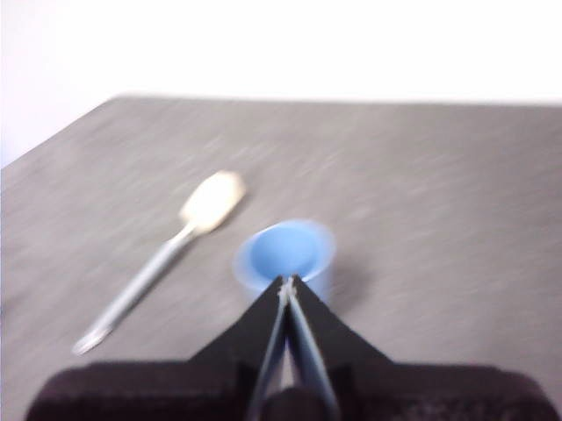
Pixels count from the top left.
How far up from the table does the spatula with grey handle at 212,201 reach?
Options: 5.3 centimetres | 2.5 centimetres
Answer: 5.3 centimetres
